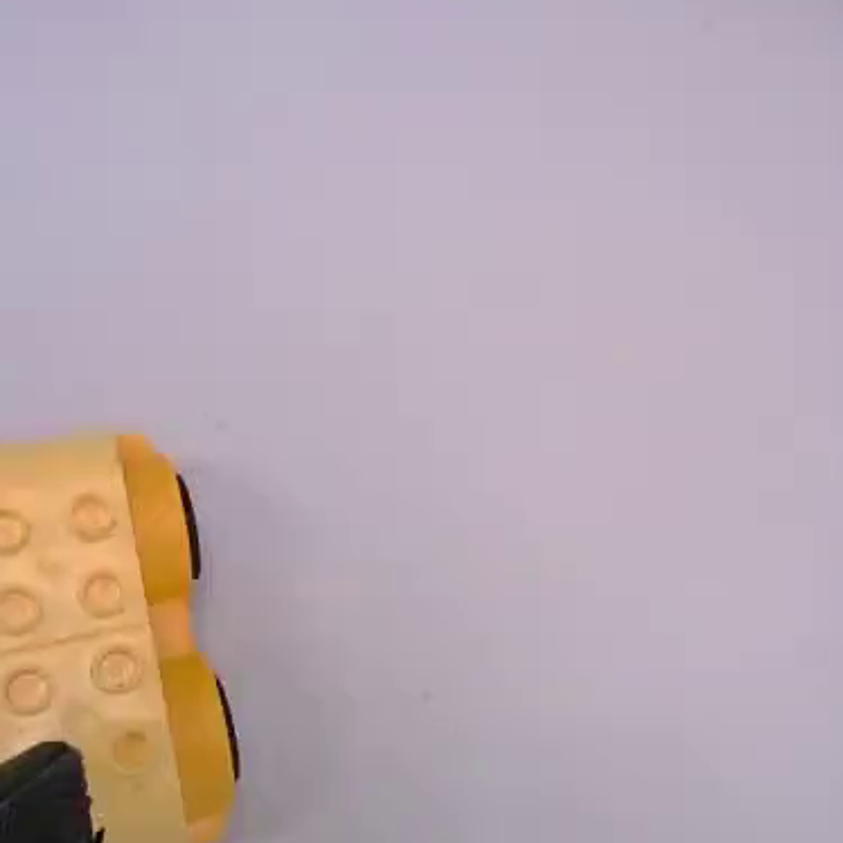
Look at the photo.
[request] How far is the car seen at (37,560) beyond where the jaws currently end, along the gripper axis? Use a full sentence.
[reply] Depth-wise, along the approach, the car lies in front of the fingers by 77 millimetres.
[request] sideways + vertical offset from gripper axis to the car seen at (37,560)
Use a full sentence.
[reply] To line the gripper up with the car seen at (37,560) in its own frame, it should move 94 millimetres to the left and 20 millimetres down.
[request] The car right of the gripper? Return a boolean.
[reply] false
